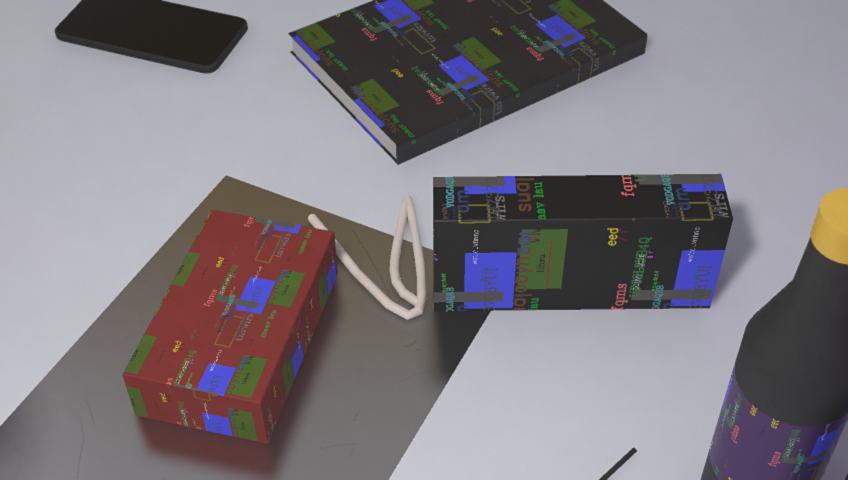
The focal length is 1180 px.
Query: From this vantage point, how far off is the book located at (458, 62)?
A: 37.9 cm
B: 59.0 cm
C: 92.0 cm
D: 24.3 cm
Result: C
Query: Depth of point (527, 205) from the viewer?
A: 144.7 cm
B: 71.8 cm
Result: B
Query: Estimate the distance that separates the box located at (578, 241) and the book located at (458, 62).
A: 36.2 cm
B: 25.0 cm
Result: B
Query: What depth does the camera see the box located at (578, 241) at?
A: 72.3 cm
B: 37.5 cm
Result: A
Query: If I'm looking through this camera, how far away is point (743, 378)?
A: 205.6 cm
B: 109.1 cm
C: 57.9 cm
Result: C
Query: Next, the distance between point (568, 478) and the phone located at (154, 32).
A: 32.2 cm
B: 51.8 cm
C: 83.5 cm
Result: B
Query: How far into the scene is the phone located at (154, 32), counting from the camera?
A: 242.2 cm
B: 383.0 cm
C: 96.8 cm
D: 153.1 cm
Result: C
